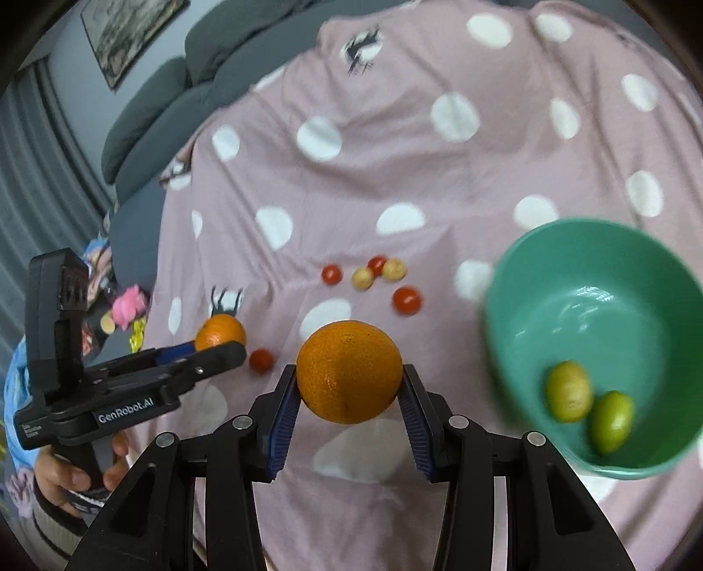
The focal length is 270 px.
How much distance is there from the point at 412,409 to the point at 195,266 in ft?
1.56

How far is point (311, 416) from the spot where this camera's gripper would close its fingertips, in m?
0.13

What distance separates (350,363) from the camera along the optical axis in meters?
0.10

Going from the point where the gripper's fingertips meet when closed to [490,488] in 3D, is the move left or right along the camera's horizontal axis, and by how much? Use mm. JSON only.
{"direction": "right", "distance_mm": 33}

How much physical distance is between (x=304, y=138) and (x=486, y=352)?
37.1cm

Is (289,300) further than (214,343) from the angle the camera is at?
Yes

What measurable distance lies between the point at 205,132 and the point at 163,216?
0.21 meters

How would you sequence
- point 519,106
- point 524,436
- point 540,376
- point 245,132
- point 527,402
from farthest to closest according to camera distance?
1. point 245,132
2. point 519,106
3. point 540,376
4. point 527,402
5. point 524,436

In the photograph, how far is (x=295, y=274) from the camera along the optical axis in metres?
0.40

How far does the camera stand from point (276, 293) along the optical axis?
397 mm

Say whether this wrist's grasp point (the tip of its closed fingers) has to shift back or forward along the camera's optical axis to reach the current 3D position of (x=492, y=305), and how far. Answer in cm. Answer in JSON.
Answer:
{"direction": "forward", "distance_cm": 2.0}

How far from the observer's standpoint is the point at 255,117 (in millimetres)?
356

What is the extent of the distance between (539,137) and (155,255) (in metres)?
0.84

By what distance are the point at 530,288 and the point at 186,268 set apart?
54.3 cm

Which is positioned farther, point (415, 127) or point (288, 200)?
point (288, 200)

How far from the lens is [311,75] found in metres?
0.31

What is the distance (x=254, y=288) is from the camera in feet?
1.26

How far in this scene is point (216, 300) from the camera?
15.14 inches

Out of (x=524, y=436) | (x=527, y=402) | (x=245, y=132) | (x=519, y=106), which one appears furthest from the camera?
(x=245, y=132)

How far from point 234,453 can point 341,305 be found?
0.28 metres

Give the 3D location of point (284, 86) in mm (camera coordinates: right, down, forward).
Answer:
(-107, -347, 326)

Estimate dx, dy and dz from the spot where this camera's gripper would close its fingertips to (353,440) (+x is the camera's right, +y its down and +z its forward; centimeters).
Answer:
(0.2, 6.9, 5.6)

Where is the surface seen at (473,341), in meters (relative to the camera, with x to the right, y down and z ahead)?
(0.093, 0.031, 0.187)

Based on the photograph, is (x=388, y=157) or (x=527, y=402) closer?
(x=527, y=402)

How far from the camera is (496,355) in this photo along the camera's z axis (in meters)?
0.13

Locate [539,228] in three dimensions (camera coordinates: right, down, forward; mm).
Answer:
(152, -58, 173)

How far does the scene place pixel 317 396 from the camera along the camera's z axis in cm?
10.1
